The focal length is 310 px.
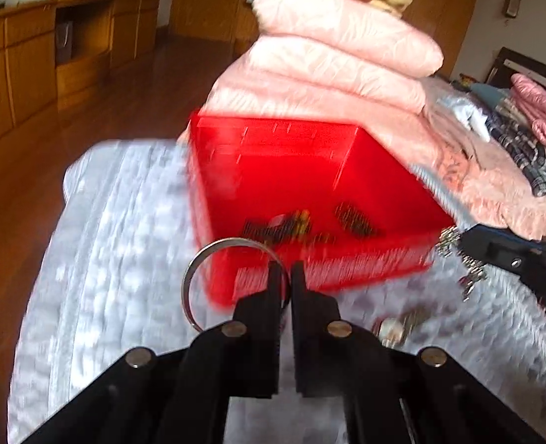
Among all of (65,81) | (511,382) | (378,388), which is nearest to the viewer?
(378,388)

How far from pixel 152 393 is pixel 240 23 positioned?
156.76 inches

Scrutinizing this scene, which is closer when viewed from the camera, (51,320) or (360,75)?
(51,320)

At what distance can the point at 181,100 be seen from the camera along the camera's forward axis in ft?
5.90

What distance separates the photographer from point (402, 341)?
0.24m

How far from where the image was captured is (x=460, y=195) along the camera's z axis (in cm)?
87.4

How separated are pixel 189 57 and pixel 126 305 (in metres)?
3.01

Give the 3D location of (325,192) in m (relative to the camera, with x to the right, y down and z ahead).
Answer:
(0.069, -0.038, 0.396)

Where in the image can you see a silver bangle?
[204, 263]

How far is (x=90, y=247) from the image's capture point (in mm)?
251

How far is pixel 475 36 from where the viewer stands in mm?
2377

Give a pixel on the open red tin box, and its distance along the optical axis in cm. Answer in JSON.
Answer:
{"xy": [333, 268], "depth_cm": 24.4}

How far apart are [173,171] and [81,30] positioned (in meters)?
2.15

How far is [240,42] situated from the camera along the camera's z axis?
3.30m

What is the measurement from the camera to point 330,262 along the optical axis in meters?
0.23

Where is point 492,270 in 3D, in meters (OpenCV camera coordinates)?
(0.299, 0.074, 0.336)

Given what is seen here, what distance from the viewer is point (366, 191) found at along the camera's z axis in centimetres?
41.8

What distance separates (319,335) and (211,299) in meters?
0.17

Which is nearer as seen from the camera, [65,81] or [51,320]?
[51,320]

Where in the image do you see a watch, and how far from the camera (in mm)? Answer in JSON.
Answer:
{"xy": [393, 326], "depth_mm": 248}
